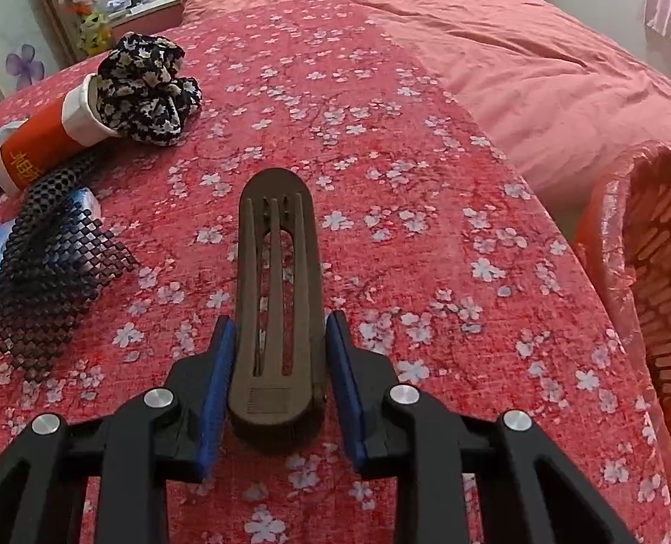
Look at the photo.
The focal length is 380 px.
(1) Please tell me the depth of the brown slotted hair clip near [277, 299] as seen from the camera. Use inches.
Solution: I'd say 4.9 inches.
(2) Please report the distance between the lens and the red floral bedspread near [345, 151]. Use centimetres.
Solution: The red floral bedspread near [345, 151] sits about 18.4 centimetres away.
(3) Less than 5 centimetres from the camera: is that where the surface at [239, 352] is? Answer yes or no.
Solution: No.
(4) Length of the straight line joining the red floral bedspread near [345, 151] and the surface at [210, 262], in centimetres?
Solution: They're about 8.7 centimetres apart.
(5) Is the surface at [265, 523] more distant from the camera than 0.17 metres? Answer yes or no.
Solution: No.
